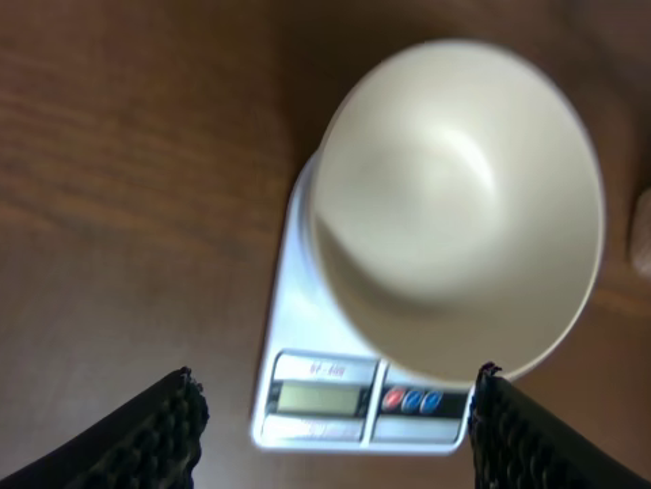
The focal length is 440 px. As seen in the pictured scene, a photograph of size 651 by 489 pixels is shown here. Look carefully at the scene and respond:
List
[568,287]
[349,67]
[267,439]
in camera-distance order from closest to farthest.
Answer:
[568,287]
[267,439]
[349,67]

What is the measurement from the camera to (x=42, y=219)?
0.823 ft

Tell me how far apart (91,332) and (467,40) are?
1.074ft

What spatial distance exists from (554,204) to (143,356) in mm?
259

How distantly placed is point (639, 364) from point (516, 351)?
24.2cm

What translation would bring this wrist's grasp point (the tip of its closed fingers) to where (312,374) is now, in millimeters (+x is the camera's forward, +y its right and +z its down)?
(179, -10, 46)

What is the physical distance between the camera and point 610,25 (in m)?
0.376

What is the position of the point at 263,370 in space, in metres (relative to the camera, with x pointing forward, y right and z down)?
(0.266, -0.037, 0.075)

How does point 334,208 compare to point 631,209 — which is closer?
point 334,208

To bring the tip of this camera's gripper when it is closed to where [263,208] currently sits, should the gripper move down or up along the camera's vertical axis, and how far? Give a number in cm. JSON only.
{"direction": "up", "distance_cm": 5.7}

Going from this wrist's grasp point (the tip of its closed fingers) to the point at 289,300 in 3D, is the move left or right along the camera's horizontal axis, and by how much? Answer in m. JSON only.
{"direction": "left", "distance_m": 0.024}

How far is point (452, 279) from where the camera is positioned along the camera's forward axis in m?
0.276

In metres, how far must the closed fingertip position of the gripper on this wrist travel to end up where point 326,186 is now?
0.171

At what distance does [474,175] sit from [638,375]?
0.858ft

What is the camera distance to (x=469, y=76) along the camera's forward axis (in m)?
0.233

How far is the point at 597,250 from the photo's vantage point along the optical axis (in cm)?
23.1

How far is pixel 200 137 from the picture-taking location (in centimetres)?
27.6

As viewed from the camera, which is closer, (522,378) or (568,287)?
(568,287)

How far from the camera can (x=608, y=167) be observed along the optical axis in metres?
0.372

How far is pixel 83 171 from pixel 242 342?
0.137m

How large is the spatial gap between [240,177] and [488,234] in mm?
165

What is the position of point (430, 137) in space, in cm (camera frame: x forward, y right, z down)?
(27.3, 6.6, -6.6)

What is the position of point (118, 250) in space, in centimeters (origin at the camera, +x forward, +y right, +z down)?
(26.2, -12.1, 0.4)

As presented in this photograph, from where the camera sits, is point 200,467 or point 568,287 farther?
point 200,467

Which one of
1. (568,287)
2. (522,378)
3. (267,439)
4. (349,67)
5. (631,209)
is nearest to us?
(568,287)

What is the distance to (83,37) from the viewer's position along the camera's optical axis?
0.847ft

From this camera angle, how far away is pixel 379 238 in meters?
0.262
